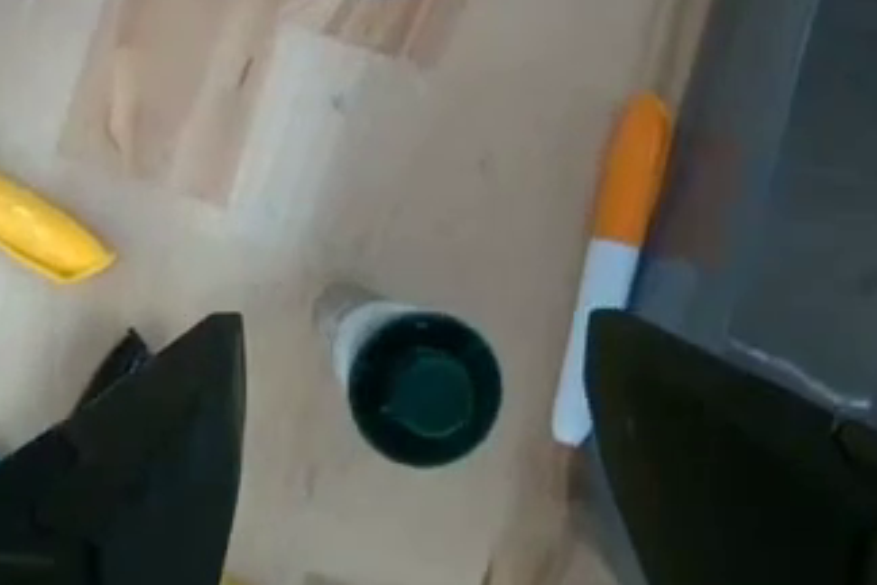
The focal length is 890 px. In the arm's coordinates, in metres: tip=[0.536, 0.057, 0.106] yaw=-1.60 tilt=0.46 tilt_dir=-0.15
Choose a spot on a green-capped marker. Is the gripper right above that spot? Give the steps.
Green-capped marker: at (429, 391)
Where the gripper would land: (438, 361)
Error right in the picture: about -0.002 m
Error up in the picture: about -0.003 m
Picture right, in the arm's axes = (cos(yaw), sin(yaw)) = (cos(-1.60), sin(-1.60)) = (-0.029, -1.000)
Picture up, in the arm's axes = (-sin(yaw), cos(yaw)) = (1.000, -0.029)
Move = error right * picture right + error up * picture up = -0.002 * (-0.029, -1.000) + (-0.003) * (1.000, -0.029) = (-0.003, 0.002) m
Target = tip + move = (0.536, 0.057) + (-0.003, 0.002) = (0.533, 0.059) m
Length of the move = sqrt((-0.003)^2 + 0.002^2) = 0.004 m
Lined up (within 0.02 m)? 0.004 < 0.02, so yes
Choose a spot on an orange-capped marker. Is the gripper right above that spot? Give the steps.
Orange-capped marker: at (615, 255)
Where the gripper would land: (438, 361)
Error right in the picture: about 0.061 m
Error up in the picture: about 0.018 m
Picture right, in the arm's axes = (cos(yaw), sin(yaw)) = (cos(-1.60), sin(-1.60)) = (-0.029, -1.000)
Picture up, in the arm's axes = (-sin(yaw), cos(yaw)) = (1.000, -0.029)
Move = error right * picture right + error up * picture up = 0.061 * (-0.029, -1.000) + 0.018 * (1.000, -0.029) = (0.016, -0.062) m
Target = tip + move = (0.536, 0.057) + (0.016, -0.062) = (0.552, -0.005) m
Length of the move = sqrt(0.016^2 + (-0.062)^2) = 0.064 m
Lined up (within 0.02 m)? 0.064 >= 0.02, so no
